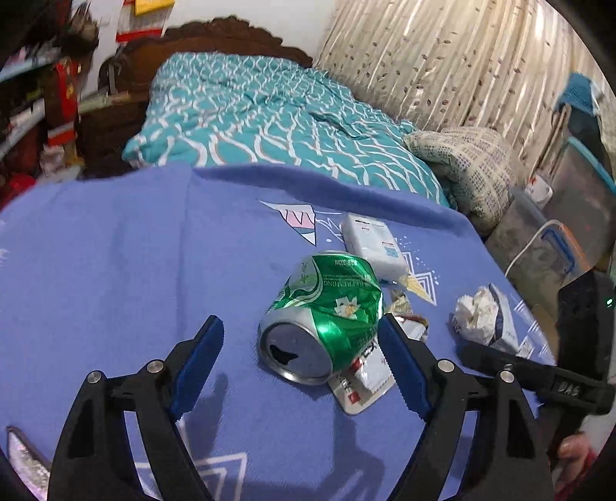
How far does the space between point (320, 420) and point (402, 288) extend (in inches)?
7.67

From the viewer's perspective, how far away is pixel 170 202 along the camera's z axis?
26.8cm

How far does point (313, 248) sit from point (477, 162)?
68.0 centimetres

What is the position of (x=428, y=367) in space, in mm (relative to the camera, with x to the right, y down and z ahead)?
(46, 39, 71)

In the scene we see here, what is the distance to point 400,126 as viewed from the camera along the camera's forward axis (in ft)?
3.616

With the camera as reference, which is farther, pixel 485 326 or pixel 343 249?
pixel 343 249

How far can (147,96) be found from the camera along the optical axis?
976 mm

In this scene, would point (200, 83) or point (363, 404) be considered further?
point (200, 83)

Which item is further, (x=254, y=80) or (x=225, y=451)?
(x=254, y=80)

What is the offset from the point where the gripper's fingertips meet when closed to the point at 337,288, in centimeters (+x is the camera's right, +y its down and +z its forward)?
(2.6, -1.2, 4.4)

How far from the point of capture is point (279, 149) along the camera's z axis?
0.513m

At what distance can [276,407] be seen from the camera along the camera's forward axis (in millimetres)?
145

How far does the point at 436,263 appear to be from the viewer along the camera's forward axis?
358mm

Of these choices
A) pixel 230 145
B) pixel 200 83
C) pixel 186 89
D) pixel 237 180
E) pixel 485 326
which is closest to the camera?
pixel 485 326

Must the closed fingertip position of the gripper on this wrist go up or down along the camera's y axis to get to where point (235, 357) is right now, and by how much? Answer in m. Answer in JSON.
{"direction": "down", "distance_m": 0.040}

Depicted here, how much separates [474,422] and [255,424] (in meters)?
0.231

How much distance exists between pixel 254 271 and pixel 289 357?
0.107m

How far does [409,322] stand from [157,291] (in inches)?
8.60

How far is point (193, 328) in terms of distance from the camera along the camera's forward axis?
0.169 meters

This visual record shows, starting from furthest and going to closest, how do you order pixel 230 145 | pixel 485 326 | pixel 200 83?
pixel 200 83 > pixel 230 145 > pixel 485 326

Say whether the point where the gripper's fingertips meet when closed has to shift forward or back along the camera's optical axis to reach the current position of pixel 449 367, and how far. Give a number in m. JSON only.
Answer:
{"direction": "back", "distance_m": 0.064}

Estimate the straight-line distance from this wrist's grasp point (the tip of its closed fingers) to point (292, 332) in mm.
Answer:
14

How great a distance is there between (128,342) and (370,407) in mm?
201

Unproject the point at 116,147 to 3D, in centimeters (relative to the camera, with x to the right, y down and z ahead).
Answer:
(-117.2, -70.2, 102.1)

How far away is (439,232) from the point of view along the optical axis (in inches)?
18.01

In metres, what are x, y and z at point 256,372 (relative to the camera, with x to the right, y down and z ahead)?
(-0.034, 0.085, 0.160)

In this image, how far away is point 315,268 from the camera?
18.9 cm
